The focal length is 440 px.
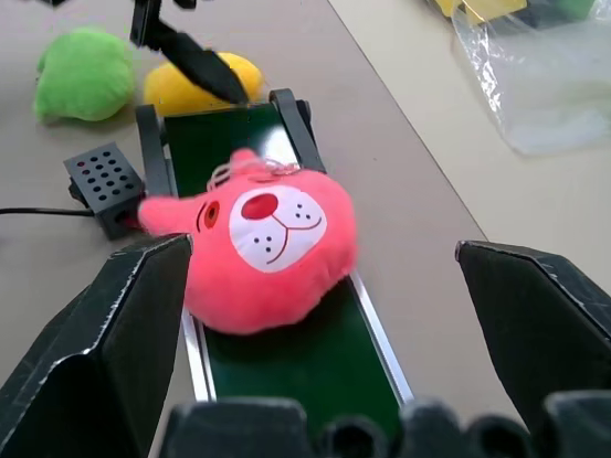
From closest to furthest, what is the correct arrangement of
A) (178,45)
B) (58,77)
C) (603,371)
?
(603,371) → (178,45) → (58,77)

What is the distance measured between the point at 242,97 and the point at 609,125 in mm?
354

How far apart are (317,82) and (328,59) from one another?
43 mm

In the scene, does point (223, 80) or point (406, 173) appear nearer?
point (223, 80)

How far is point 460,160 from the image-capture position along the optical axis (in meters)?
0.378

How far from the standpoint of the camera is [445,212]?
0.342 m

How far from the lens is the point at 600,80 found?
44.8 cm

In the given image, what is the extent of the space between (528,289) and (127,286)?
0.221 ft

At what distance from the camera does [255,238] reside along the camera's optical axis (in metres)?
0.208

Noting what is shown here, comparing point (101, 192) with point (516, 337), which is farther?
point (101, 192)

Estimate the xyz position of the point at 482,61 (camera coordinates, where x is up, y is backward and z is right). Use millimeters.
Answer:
(177, -460, 186)

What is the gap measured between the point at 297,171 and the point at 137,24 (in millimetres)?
142

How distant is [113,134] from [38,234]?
0.346 feet

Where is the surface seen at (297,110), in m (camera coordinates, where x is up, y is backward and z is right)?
(0.086, -0.318, -0.006)

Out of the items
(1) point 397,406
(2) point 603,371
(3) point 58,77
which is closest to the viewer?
(2) point 603,371

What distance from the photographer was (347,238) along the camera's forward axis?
0.739 feet

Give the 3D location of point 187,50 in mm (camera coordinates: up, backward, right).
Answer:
(118, -283, -78)

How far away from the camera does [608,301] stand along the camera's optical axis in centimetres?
6.7

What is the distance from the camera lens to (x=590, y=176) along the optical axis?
1.254ft

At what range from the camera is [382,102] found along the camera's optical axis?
417mm

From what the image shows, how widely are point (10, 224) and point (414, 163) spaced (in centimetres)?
31.2

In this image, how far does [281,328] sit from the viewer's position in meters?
0.216
